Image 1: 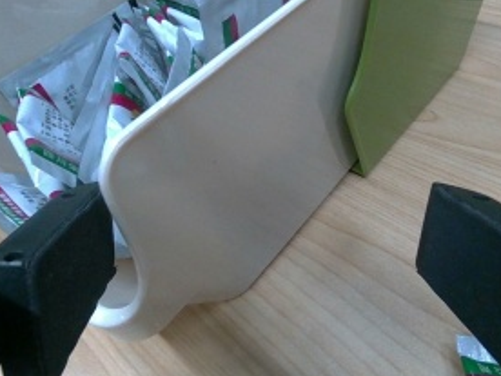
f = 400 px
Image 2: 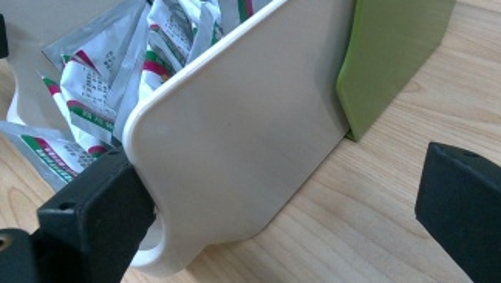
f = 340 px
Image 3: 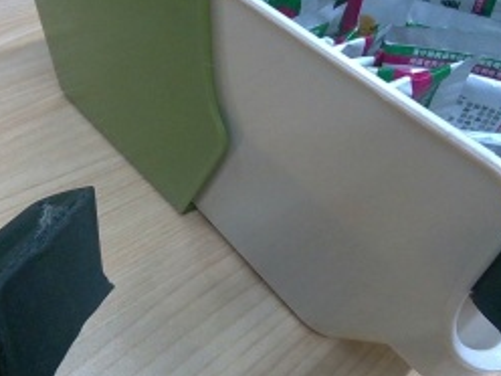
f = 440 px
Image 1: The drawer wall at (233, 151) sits 111 millimeters from the camera.
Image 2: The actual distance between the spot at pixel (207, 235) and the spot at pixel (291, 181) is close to 62 millimeters.
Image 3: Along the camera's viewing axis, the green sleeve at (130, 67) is 168 millimeters out.
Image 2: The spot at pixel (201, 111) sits 78 millimeters from the camera.
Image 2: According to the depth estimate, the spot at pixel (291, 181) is 167 millimeters from the camera.
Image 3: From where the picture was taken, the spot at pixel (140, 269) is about 185 millimeters away.
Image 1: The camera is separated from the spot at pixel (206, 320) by 167 millimeters.
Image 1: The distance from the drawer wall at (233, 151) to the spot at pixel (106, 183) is 42 millimeters.
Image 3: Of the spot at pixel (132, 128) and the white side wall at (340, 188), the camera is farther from the spot at pixel (132, 128).
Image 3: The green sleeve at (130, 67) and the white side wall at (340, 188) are 106 millimeters apart.
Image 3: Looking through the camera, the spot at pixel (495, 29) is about 183 millimeters away.
